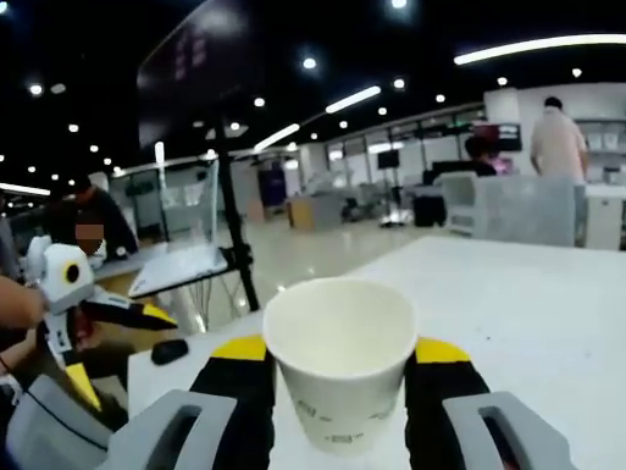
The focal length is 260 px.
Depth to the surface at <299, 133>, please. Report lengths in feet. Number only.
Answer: 18.4
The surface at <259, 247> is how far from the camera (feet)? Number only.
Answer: 15.9
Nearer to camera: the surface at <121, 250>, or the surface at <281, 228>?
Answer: surface at <121, 250>
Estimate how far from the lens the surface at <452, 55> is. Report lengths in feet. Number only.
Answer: 9.0
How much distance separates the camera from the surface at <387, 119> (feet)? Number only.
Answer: 17.5
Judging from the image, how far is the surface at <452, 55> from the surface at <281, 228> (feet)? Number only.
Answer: 16.6
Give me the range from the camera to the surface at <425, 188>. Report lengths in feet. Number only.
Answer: 13.8
